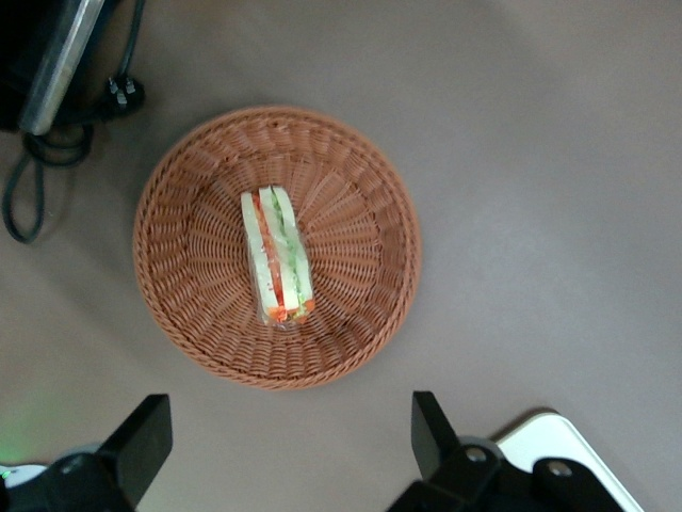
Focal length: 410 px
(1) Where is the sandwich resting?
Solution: Inside the round basket
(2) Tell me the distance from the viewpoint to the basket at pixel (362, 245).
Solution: Approximately 46 centimetres.
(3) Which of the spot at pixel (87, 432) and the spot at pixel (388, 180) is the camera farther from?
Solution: The spot at pixel (87, 432).
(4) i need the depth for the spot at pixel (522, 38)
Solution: Approximately 43 centimetres.
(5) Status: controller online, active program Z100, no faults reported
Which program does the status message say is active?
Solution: Z100
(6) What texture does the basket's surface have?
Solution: It has a woven, wicker-like texture.
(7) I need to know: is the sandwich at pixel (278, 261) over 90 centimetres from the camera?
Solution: No.
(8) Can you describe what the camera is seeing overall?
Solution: A round woven basket with a wrapped sandwich in it sits on a plain grey surface. Black gripper parts show at the bottom edge, and a black cable with a plug lies at the top left. Part of a white object is visible at the bottom right.
